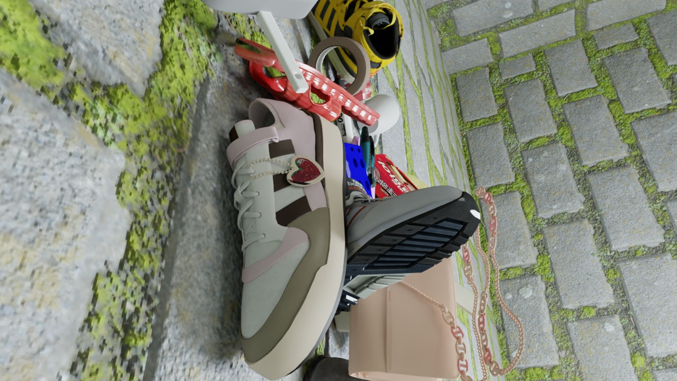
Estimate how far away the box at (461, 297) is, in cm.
66.1
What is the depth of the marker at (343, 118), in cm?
83.1
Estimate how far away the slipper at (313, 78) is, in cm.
59.9
